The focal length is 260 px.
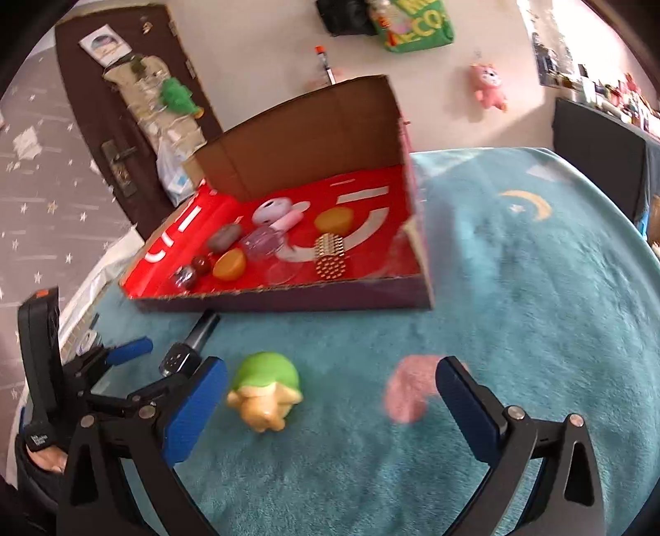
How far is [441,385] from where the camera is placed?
9.6 cm

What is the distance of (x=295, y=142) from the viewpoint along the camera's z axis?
34.5 centimetres

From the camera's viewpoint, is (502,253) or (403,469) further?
(502,253)

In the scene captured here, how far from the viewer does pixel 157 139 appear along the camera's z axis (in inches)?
31.27

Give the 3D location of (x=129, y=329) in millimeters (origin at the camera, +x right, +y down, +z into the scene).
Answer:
(-293, 83, 274)

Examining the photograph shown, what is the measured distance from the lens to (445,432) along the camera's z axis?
0.10 m

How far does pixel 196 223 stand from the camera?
377mm

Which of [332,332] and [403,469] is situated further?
[332,332]

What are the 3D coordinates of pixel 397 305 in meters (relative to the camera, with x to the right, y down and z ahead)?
(0.043, 0.024, 0.156)

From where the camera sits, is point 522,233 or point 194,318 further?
point 194,318

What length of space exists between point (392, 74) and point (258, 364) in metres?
1.26

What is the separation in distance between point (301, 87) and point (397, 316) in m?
1.29

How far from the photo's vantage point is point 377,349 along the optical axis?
0.479 ft

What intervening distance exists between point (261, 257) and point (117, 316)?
13.00 inches

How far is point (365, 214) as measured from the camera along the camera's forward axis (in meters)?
0.26

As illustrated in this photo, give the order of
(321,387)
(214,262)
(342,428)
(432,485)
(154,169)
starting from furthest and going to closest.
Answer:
1. (154,169)
2. (214,262)
3. (321,387)
4. (342,428)
5. (432,485)

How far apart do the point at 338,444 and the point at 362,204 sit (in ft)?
0.80

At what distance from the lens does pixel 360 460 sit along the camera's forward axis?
0.10m

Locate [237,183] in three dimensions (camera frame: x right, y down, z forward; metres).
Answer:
(-0.166, -0.153, 0.416)

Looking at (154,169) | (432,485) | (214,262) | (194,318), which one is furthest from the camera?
(154,169)

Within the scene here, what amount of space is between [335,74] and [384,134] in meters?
0.91

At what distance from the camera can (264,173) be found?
15.49 inches

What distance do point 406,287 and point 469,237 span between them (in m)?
0.10
